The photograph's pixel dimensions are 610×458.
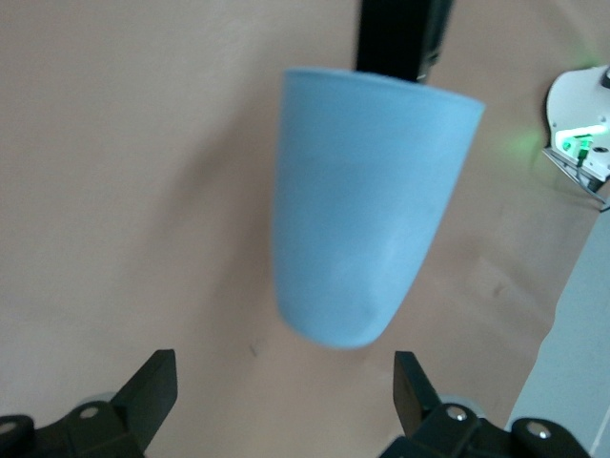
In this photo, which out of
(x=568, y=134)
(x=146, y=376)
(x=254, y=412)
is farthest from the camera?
(x=568, y=134)

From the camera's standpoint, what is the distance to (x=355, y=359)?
588 millimetres

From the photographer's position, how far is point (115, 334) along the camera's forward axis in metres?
0.474

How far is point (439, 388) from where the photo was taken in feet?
2.115

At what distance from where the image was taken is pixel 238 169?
51.5 centimetres

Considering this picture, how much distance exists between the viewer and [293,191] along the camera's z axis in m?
0.165

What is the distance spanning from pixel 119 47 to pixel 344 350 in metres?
0.525

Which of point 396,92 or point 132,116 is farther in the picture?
point 132,116

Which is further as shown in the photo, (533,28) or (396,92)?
(533,28)

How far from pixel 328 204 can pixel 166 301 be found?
403 millimetres

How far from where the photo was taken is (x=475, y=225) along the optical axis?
2.140ft

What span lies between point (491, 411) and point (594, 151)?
52.1 cm

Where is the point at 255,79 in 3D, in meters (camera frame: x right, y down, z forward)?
(-0.073, -0.215, 0.516)

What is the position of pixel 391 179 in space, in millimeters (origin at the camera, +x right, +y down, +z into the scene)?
(33, -21, 148)

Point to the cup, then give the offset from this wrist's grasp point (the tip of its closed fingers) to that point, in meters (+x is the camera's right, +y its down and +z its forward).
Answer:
(368, 210), offset (0.035, -0.072, -0.011)

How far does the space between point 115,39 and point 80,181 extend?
0.600 feet

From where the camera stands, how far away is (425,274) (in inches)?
24.57

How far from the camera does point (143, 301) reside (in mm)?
483
